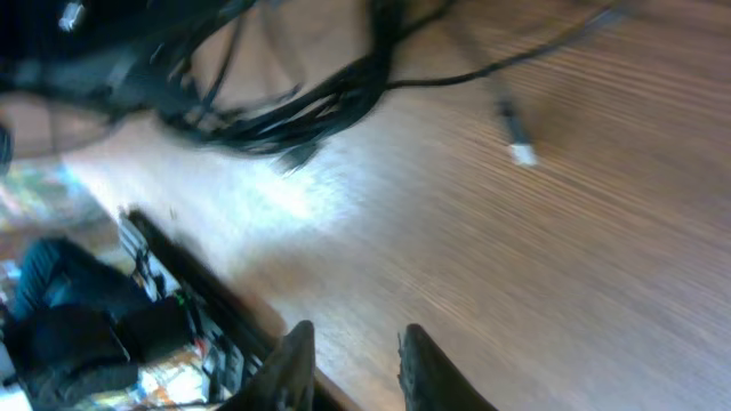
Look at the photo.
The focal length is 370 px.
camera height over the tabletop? The camera is 0.194 m above the tabletop.
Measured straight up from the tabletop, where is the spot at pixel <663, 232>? Relative to the tabletop, the height of the spot at pixel <663, 232> is 0.000 m.
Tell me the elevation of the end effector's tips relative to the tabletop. The fingertips are 0.130 m off the tabletop.
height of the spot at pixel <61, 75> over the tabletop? Relative to the tabletop, the height of the spot at pixel <61, 75> is 0.152 m.
